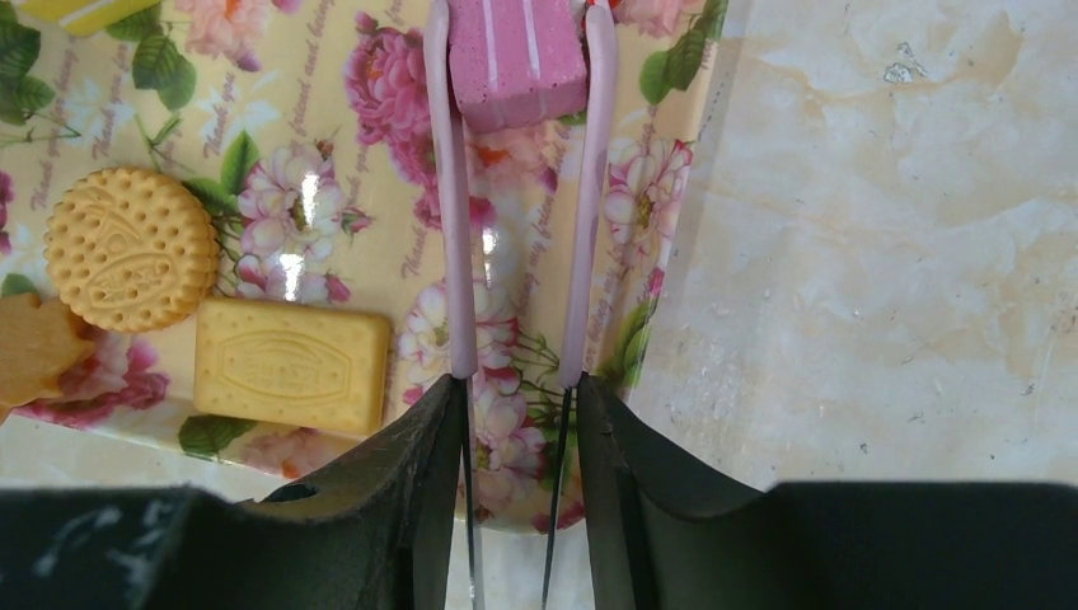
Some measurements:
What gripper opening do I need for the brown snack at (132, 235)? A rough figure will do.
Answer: approx. 48 mm
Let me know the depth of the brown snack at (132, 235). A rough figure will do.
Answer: approx. 155 mm
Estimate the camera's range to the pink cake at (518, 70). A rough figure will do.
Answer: approx. 134 mm
